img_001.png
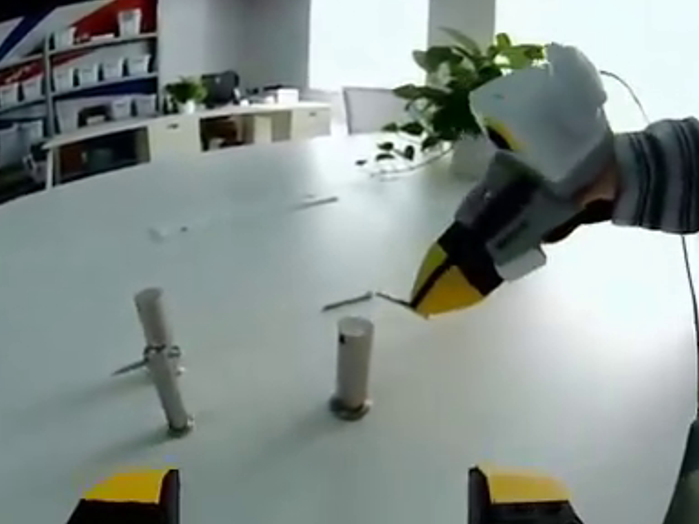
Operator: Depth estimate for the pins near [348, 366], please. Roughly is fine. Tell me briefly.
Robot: Maybe 21 cm.
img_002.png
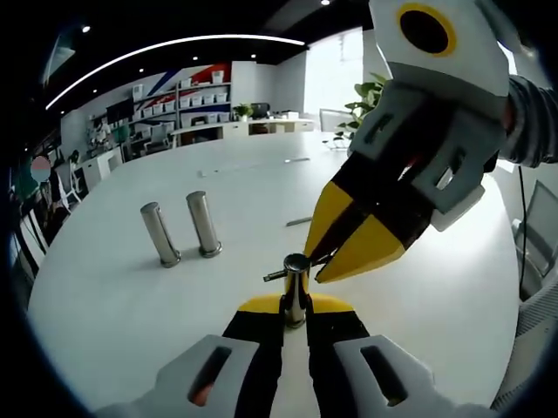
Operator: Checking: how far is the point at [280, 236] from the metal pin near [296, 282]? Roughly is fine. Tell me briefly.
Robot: Just about 12 cm.
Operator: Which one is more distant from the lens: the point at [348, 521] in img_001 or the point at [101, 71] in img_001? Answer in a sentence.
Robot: The point at [101, 71] in img_001 sits farther back.
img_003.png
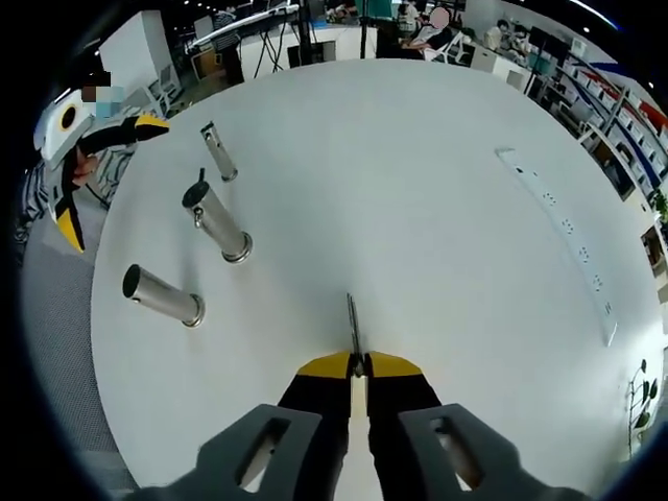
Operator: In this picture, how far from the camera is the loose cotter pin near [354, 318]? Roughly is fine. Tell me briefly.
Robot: 14 cm.
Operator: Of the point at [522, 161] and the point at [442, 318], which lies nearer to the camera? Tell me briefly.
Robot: Looks like the point at [442, 318].
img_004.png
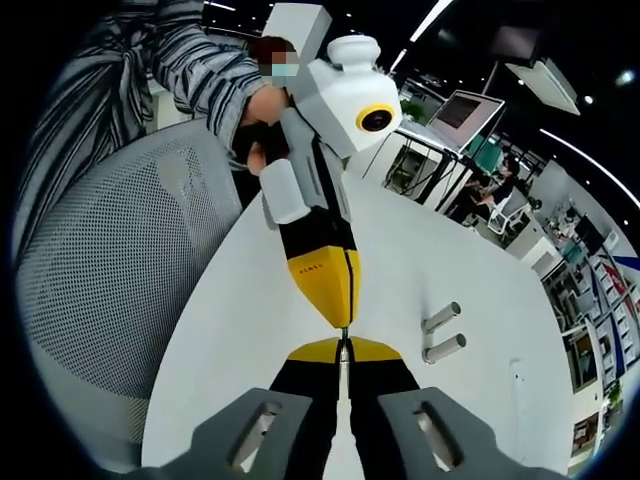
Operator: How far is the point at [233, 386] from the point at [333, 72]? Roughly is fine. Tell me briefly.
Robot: About 27 cm apart.
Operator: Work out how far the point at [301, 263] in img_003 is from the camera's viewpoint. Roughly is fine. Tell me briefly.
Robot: Around 16 cm.
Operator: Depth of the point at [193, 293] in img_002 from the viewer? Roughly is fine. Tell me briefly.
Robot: Estimated at 13 cm.
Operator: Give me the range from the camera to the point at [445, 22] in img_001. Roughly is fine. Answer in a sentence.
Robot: The point at [445, 22] in img_001 sits about 251 cm away.
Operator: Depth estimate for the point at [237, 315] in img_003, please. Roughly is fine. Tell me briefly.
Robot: Around 14 cm.
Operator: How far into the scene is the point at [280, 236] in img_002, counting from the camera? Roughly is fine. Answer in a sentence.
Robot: The point at [280, 236] in img_002 sits about 21 cm away.
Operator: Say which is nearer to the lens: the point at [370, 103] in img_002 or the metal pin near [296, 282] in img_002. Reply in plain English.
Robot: The metal pin near [296, 282] in img_002, by the look of it.
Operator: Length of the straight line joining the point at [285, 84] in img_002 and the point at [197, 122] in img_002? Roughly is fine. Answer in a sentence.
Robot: They're about 261 cm apart.
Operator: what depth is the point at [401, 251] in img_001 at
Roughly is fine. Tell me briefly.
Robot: About 46 cm.
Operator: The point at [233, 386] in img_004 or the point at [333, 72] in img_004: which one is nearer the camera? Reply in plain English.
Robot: The point at [333, 72] in img_004, by the look of it.
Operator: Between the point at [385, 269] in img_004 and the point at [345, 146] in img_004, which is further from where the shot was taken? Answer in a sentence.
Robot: The point at [385, 269] in img_004 is the more distant one.
